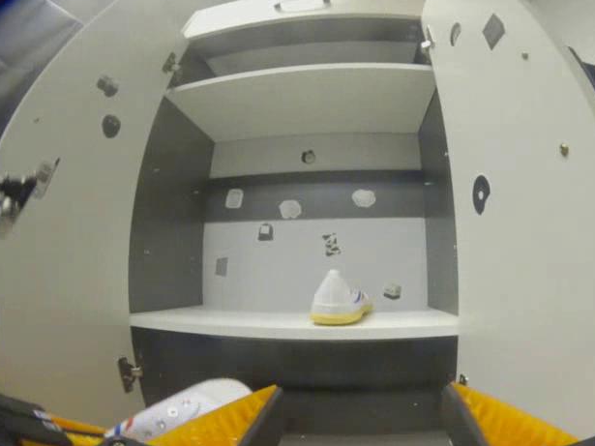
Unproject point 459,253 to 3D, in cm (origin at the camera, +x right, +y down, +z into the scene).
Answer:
(19.4, 3.9, 33.4)

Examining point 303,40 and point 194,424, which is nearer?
point 194,424

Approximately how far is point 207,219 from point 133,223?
0.264 m

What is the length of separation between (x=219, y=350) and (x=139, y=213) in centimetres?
38.2

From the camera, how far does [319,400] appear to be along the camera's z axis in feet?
1.568

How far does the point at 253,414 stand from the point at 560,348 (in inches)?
7.19

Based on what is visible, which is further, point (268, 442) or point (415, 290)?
point (415, 290)

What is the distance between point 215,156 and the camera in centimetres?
75.4

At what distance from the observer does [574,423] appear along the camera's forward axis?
0.276 ft

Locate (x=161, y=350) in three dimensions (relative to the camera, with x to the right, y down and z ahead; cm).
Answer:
(-25.7, 24.1, 47.2)

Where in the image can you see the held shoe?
(182, 407)

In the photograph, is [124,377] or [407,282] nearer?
[124,377]

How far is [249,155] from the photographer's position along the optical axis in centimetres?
73.8

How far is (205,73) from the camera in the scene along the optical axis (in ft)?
2.119

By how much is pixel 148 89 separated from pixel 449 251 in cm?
60.1

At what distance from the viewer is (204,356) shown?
2.011ft

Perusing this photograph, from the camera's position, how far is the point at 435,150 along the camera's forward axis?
49.6 cm

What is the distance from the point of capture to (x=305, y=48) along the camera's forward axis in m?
0.601
